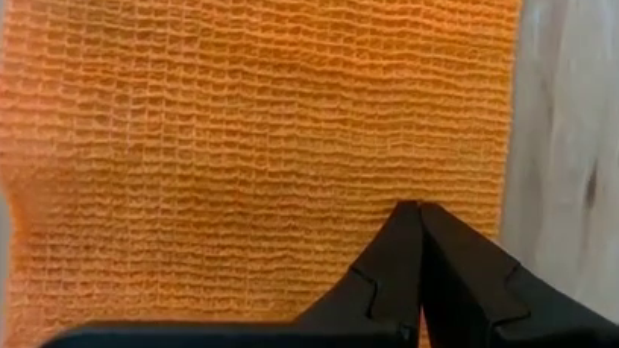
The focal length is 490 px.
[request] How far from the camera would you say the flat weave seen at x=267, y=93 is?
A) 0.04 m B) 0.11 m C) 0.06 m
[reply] B)
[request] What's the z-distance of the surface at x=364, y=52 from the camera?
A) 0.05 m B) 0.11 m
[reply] B)
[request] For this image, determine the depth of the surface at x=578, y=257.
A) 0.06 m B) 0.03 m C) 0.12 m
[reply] C)
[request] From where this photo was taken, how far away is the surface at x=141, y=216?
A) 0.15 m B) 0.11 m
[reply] B)
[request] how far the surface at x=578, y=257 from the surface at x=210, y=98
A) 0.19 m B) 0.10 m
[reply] B)
